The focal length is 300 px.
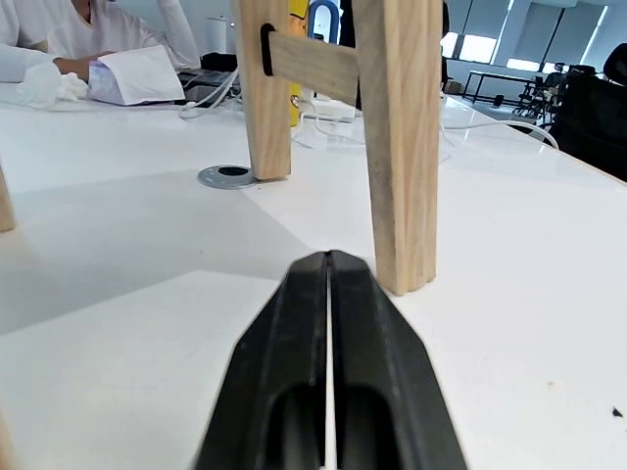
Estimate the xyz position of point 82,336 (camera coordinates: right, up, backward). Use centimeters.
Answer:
(-10.4, -3.9, -13.1)

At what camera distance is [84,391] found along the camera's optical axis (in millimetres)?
111

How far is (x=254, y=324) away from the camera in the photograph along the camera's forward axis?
0.220 ft

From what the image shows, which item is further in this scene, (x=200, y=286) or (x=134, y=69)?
(x=134, y=69)

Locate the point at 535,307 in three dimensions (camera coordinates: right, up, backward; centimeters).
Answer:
(12.9, -3.5, -17.8)

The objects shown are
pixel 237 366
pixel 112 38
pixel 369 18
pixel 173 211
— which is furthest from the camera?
pixel 112 38

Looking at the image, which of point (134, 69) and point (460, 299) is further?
point (134, 69)

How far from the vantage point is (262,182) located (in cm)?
30.1

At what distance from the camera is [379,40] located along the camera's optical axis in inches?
4.68

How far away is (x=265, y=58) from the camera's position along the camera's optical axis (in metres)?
0.225

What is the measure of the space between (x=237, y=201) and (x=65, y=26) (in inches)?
38.76

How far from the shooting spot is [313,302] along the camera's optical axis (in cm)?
7.1

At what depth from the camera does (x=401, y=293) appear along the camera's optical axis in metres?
0.172

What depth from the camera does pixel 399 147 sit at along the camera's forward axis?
0.448ft

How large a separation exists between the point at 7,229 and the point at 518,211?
41.7 centimetres

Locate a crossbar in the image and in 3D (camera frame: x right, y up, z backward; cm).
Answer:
(313, 64), at (-0.4, 11.0, -17.8)

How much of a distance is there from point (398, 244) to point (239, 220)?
0.421ft

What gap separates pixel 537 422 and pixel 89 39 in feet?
4.135
